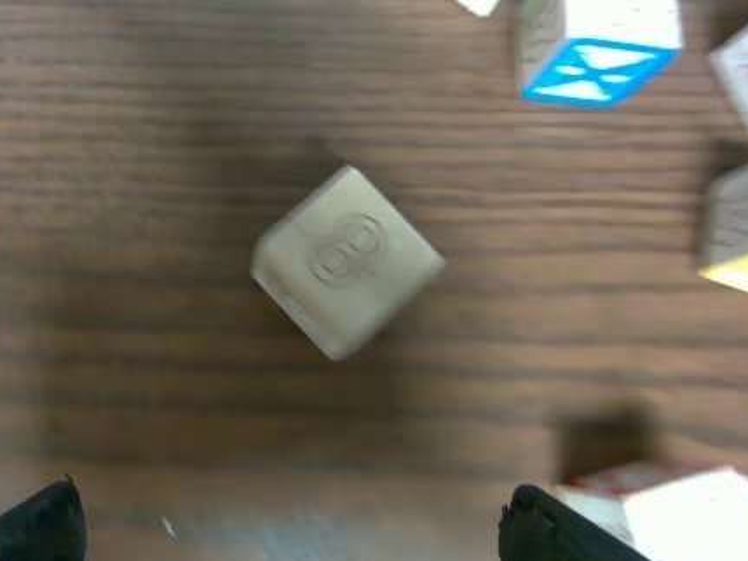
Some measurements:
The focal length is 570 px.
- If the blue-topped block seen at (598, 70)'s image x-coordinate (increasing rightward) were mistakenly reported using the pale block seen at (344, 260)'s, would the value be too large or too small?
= too small
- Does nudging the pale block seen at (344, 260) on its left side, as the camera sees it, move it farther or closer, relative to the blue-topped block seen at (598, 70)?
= closer
